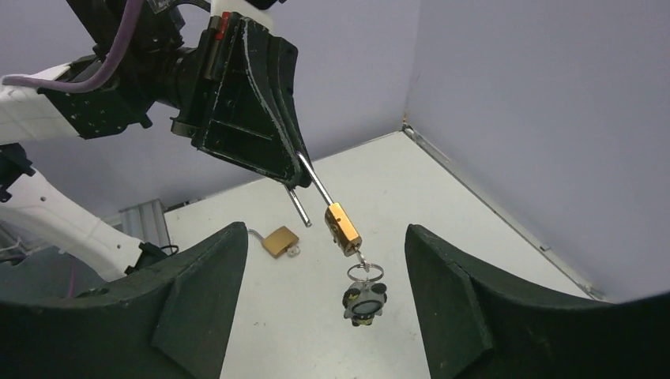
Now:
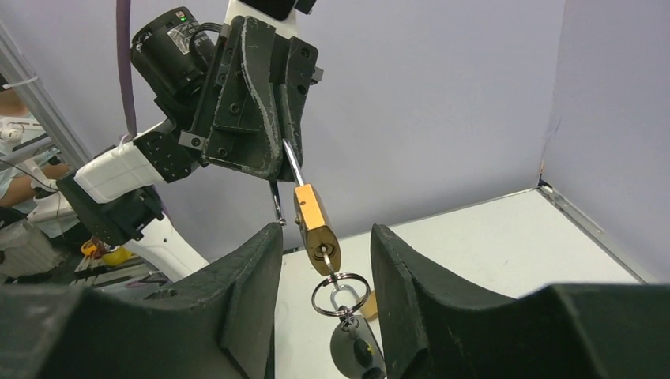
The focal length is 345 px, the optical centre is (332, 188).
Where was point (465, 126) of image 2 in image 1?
[347, 74]
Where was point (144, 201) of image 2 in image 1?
[5, 154]
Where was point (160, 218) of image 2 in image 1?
[31, 173]
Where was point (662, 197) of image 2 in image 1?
[489, 132]
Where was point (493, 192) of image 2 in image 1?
[368, 135]
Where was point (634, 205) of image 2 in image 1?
[472, 139]
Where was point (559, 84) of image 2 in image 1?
[421, 39]
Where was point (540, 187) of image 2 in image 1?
[404, 129]
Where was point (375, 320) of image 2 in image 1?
[283, 257]
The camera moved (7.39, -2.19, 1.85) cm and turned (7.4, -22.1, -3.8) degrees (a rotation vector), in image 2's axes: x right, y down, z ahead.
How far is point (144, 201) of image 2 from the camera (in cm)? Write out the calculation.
Match in image 1: (5, 154)
Lens distortion: small
Without the rotation = (5, 154) rotated by (-7.4, 22.1, 3.8) degrees = (199, 189)
Disparity in x = 199 - 144 = 55 px
Pixels from centre = 199 - 332 = -133 px
Depth = (focal length · move right - pixels from centre · move ahead) / disparity = (345 · 7.39 - (-133) · 1.85) / 55 = (2549.55 - (-246.05)) / 55 = 2795.6 / 55 = 50.8 cm
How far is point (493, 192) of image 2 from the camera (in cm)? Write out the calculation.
Match in image 1: (368, 135)
Lens distortion: small
Without the rotation = (368, 135) rotated by (-7.4, 22.1, 3.8) degrees = (517, 184)
Disparity in x = 517 - 493 = 24 px
Pixels from centre = 517 - 332 = 185 px
Depth = (focal length · move right - pixels from centre · move ahead) / disparity = (345 · 7.39 - 185 · 1.85) / 24 = (2549.55 - 342.25) / 24 = 2207.3 / 24 = 92.0 cm
